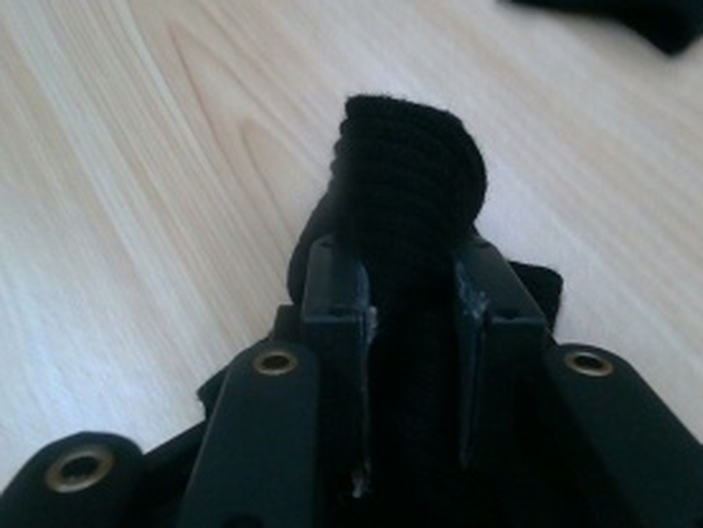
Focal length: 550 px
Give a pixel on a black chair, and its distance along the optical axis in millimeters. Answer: I can't see the black chair here.
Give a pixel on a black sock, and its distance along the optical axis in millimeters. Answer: (404, 189), 95 mm
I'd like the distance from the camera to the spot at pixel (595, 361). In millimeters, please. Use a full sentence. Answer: In camera coordinates, the spot at pixel (595, 361) has a depth of 72 mm.
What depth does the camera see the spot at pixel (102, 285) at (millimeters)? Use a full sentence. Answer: From the look of it, the spot at pixel (102, 285) is 139 mm from the camera.
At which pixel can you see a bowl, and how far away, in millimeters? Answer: I don't see the bowl anywhere in the frame.
